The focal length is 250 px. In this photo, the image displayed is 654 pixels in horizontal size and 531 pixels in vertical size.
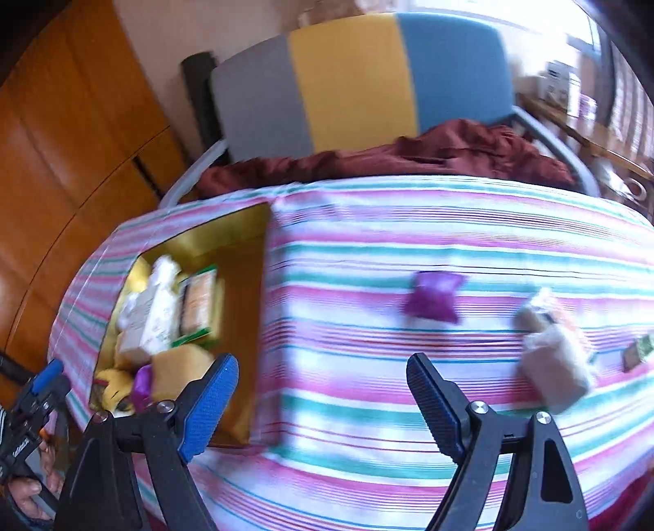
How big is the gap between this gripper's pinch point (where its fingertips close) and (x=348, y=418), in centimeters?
9.3

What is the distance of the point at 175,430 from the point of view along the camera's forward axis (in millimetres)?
61

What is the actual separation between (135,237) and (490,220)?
2.548ft

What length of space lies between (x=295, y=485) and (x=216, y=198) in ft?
1.707

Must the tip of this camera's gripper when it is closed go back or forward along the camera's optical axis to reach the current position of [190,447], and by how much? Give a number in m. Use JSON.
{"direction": "back", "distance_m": 0.070}

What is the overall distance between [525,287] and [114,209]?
4.431 feet

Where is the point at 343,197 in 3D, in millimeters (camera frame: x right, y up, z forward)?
(32, 130, 355)

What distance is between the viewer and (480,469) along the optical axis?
0.041 m

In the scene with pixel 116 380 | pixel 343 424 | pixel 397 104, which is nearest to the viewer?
pixel 343 424

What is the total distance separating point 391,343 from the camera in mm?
216

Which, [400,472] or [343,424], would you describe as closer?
[400,472]

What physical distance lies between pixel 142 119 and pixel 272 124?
799 mm

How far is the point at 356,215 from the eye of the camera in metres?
0.325

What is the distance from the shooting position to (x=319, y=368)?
0.708 ft

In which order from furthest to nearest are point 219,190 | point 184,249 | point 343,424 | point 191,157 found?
1. point 191,157
2. point 219,190
3. point 184,249
4. point 343,424

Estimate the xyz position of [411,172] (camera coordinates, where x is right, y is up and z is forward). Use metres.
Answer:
(0.148, 0.185, 0.365)

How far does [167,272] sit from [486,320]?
40.9 centimetres

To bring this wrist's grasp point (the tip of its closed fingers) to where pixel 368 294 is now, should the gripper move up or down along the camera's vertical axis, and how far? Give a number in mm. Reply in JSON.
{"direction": "up", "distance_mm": 27}

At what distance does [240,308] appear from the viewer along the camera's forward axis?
0.929ft

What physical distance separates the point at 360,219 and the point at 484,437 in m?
0.297

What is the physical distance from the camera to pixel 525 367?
0.515 feet

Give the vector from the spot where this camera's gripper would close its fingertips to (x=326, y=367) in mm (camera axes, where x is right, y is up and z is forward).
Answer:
(4, -36, 86)

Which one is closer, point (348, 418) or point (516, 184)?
point (348, 418)

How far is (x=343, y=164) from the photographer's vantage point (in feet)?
1.258

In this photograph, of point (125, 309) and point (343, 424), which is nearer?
point (343, 424)

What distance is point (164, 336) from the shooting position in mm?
249

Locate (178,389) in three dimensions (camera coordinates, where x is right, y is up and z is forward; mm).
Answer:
(-128, -93, 184)
